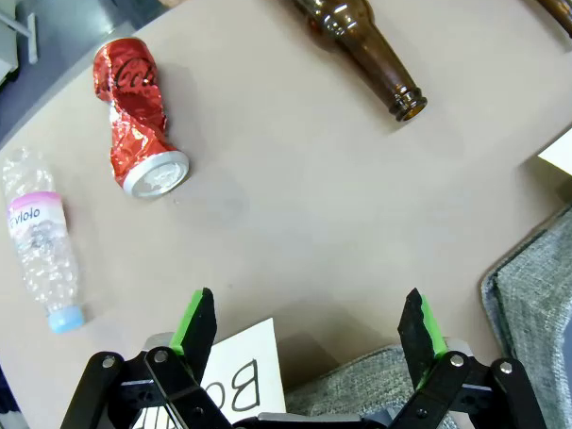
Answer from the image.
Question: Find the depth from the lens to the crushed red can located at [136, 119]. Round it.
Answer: About 9 in

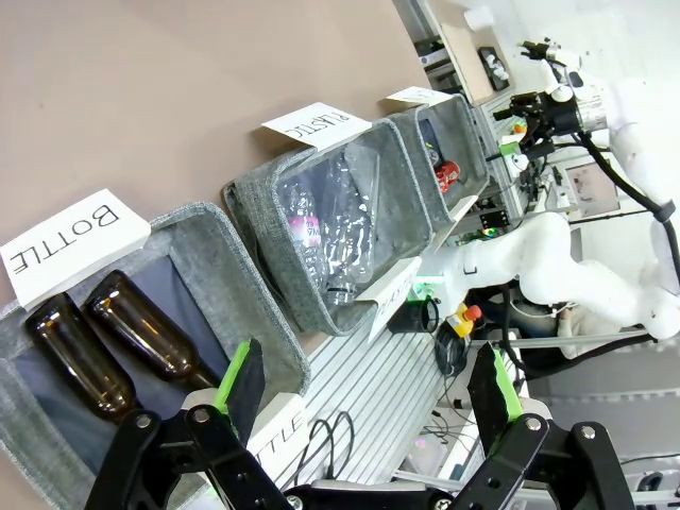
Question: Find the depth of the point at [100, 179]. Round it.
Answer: About 14 in

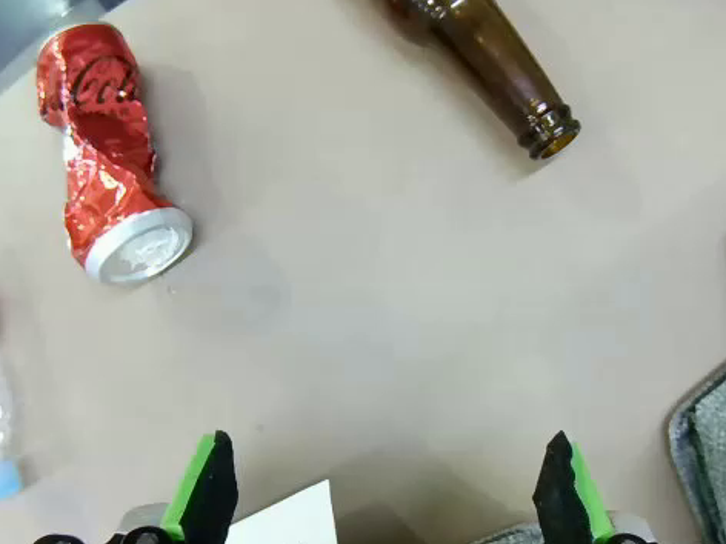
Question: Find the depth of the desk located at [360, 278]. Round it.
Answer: About 10 in

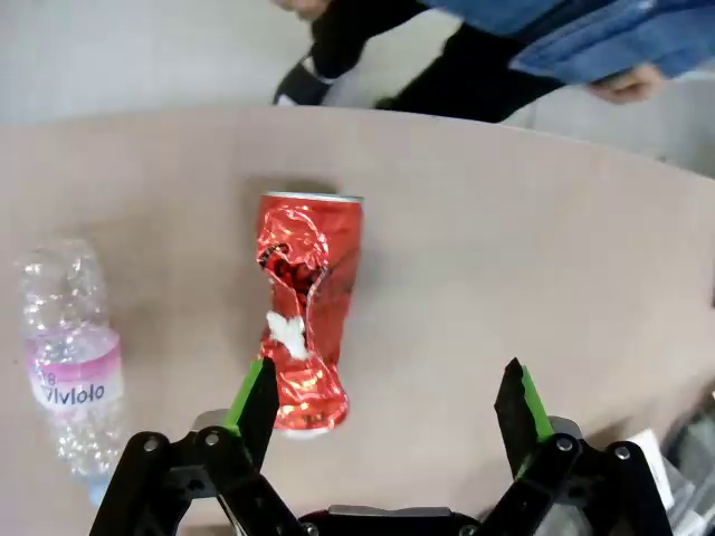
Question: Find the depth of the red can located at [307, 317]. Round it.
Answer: About 8 in

